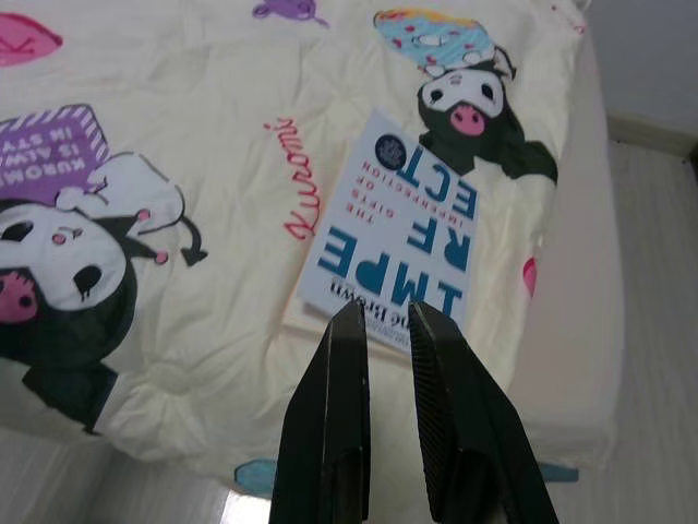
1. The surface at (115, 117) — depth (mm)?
Approx. 400 millimeters.
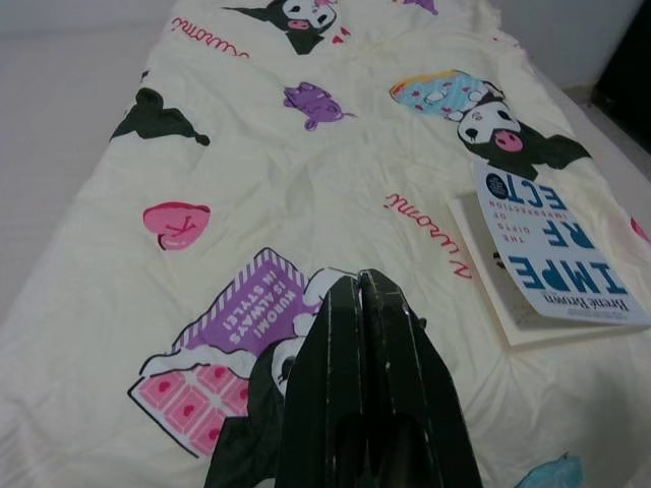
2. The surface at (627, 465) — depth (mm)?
Approx. 435 millimeters.
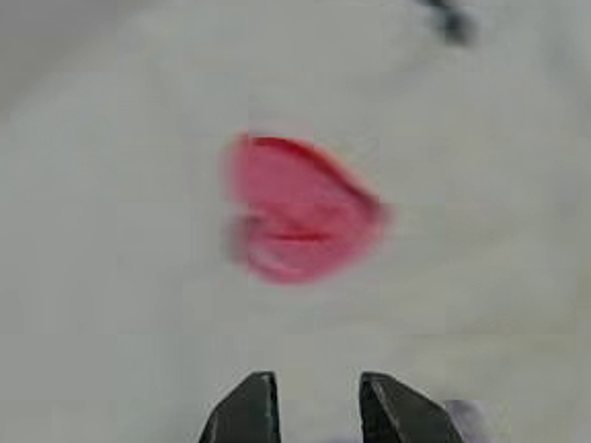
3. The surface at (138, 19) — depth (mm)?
Approx. 377 millimeters.
